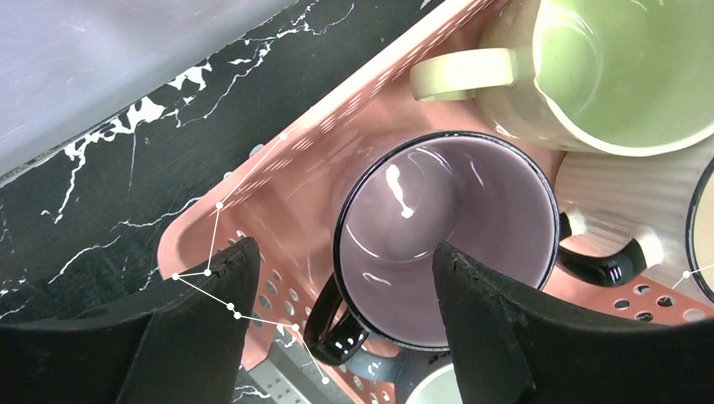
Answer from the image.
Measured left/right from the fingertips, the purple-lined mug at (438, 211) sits 6cm right.
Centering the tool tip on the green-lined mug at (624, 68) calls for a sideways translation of 14cm right.
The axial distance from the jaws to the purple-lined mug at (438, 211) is 6cm.
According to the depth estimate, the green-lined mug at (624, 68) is 19cm from the camera.
